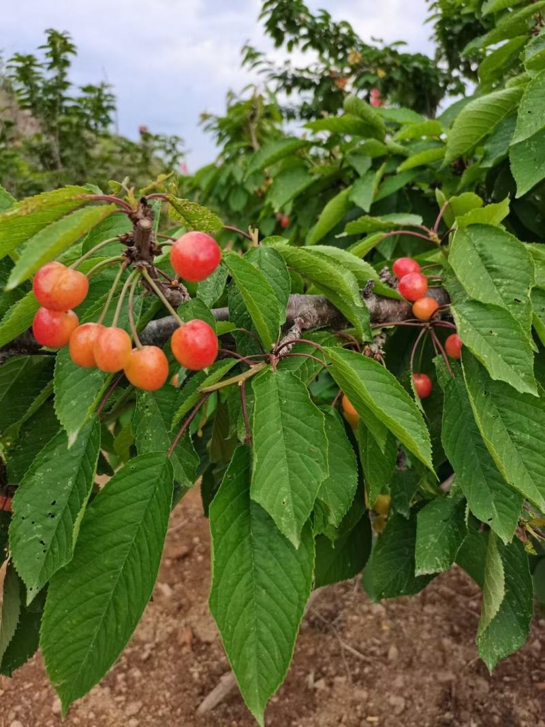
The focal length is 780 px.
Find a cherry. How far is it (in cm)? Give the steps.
Location: (60, 286)
Endpoints: (32, 281), (87, 291)
Size in the image = sqrt((87 - 32)^2 + (291 - 281)^2) = 56 px
True size ≈ 2.1 cm
Depth = focal length * true size / size in the image = 780 * 2.1 / 56 = 29.2 cm
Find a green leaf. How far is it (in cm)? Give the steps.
Location: (107, 577)
Endpoints: (64, 710), (158, 453)
Size in the image = sqrt((158 - 64)^2 + (710 - 453)^2) = 274 px
True size ≈ 11.6 cm
Depth = focal length * true size / size in the image = 780 * 11.6 / 274 = 33.0 cm
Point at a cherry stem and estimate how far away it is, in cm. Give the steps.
Location: (132, 310)
Endpoints: (134, 271), (137, 347)
Size in the image = sqrt((137 - 134)^2 + (347 - 271)^2) = 76 px
True size ≈ 3.1 cm
Depth = focal length * true size / size in the image = 780 * 3.1 / 76 = 31.8 cm
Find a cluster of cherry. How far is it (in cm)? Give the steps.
Location: (114, 338)
Endpoints: (33, 328), (207, 323)
Size in the image = sqrt((207 - 33)^2 + (328 - 323)^2) = 174 px
True size ≈ 6.9 cm
Depth = focal length * true size / size in the image = 780 * 6.9 / 174 = 30.9 cm
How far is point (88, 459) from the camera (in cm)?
34.8
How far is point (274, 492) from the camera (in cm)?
32.8
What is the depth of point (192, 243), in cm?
30.6
